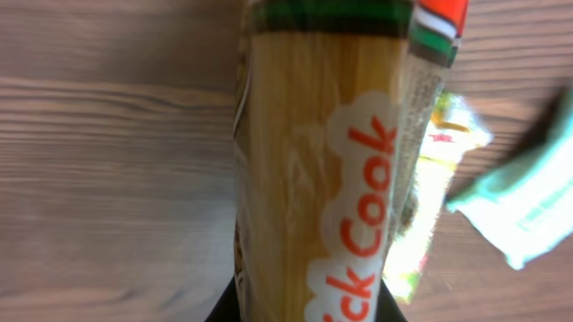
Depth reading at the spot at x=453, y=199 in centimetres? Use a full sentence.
The distance between the camera and the spot at x=453, y=199 comes out to 23.1 centimeters.
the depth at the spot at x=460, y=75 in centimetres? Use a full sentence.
From where the picture was taken, the spot at x=460, y=75 is about 20.1 centimeters away.
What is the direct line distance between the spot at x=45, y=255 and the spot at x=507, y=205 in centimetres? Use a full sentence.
In the real scene, the spot at x=45, y=255 and the spot at x=507, y=205 are separated by 33.6 centimeters, point to point.
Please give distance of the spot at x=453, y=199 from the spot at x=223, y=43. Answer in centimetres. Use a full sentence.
The actual distance between the spot at x=453, y=199 and the spot at x=223, y=43 is close to 19.4 centimeters.
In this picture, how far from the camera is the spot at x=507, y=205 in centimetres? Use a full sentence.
From the viewpoint of this photo, the spot at x=507, y=205 is 21.0 centimeters away.
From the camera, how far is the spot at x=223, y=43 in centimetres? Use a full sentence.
The camera sees the spot at x=223, y=43 at a depth of 19.1 centimeters.
